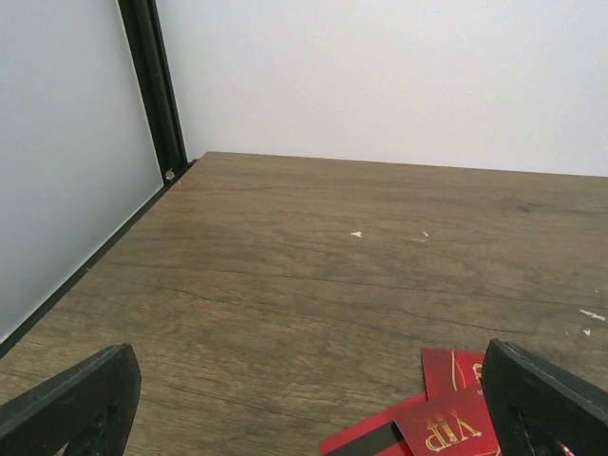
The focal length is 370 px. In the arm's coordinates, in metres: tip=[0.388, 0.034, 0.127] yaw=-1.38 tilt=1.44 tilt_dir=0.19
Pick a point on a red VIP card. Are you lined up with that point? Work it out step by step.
Red VIP card: at (376, 436)
Going straight down, the gripper lands: below the image
Offset right in the image ≈ 0.037 m
Offset up in the image ≈ 0.042 m
Image right, in the arm's axes = (cos(yaw), sin(yaw)) = (cos(-1.38), sin(-1.38)) = (0.190, -0.982)
Image up, in the arm's axes = (-sin(yaw), cos(yaw)) = (0.982, 0.190)
Move = offset right × image right + offset up × image up = 0.037 × (0.190, -0.982) + 0.042 × (0.982, 0.190) = (0.048, -0.028) m
New position = tip + move = (0.388, 0.034) + (0.048, -0.028) = (0.436, 0.006) m
Length of the move = √(0.048² + (-0.028)²) = 0.056 m
Lined up (within 0.02 m)? 0.056 ≥ 0.02, so no
